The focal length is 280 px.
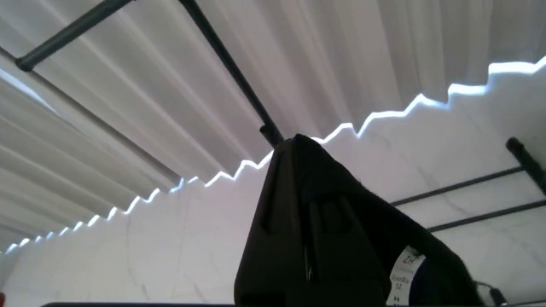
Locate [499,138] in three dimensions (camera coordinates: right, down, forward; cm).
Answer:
(92.6, -6.4, 113.1)

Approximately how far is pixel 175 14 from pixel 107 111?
0.619 meters

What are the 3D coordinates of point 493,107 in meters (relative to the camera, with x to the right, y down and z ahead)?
(0.969, -0.203, 1.216)

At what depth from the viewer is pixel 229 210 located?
1.534m

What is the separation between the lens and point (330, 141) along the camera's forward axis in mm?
1507

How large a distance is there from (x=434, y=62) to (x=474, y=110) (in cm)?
28.1

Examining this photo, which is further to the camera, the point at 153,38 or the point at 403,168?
the point at 403,168

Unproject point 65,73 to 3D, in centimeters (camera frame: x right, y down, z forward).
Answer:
(-85.7, -33.2, 113.5)

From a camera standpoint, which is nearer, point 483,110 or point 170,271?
point 483,110

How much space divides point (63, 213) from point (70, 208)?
0.100 meters

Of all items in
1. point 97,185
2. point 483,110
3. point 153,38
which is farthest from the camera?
point 97,185

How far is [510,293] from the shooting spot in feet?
2.806

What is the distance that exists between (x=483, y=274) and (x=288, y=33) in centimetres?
108.2

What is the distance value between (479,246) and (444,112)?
0.630 m

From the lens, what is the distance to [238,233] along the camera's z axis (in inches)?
56.00

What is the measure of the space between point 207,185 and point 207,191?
1.77 inches

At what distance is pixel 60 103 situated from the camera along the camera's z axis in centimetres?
125.9

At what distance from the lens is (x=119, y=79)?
1.179 metres

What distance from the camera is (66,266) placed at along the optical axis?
185.5 cm

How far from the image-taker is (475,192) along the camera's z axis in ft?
3.475

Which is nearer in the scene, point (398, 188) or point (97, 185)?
point (398, 188)

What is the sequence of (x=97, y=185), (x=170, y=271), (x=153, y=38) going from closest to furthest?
1. (x=153, y=38)
2. (x=170, y=271)
3. (x=97, y=185)

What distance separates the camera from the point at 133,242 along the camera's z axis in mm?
1710
